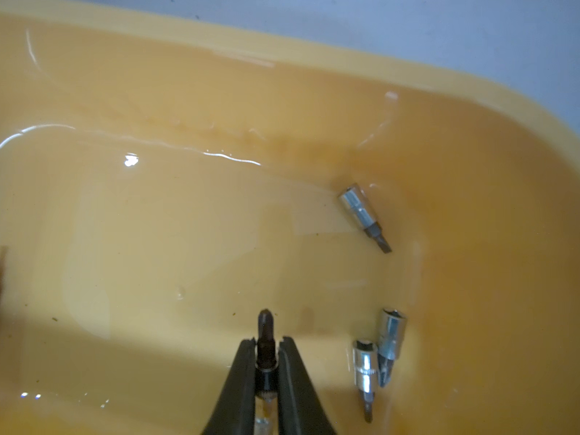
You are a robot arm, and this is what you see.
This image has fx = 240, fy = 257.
**Tell me if the surface at (104, 290) is nearer to the camera than 4.6 cm.**
Nope.

**Depth of the surface at (516, 56) from the viewer? Roughly is fine.**
The surface at (516, 56) lies at roughly 13 cm from the camera.

**What is the depth value of the surface at (0, 349)? Roughly is fine.**
The surface at (0, 349) lies at roughly 11 cm from the camera.

**For this image, is the surface at (32, 338) less than 5 cm away from the camera?**
Nope.

**How far away from the viewer does the surface at (33, 269) sit? Roughly is fine.**
The surface at (33, 269) is at a depth of 11 cm.

